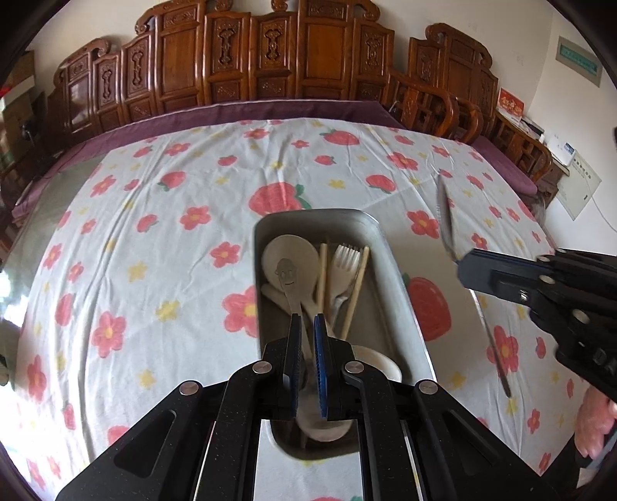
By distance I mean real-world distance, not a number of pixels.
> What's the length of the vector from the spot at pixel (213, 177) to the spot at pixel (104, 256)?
approximately 208 millimetres
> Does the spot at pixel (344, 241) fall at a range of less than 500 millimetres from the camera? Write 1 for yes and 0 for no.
1
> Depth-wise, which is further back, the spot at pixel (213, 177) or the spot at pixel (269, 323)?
the spot at pixel (213, 177)
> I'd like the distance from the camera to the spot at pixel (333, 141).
approximately 433 millimetres
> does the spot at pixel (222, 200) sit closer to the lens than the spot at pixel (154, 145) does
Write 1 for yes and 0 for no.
1
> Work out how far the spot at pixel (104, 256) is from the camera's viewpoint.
approximately 238 millimetres
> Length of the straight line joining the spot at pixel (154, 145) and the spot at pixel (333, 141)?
approximately 404 millimetres
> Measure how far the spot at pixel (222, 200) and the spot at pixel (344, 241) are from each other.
approximately 178 millimetres
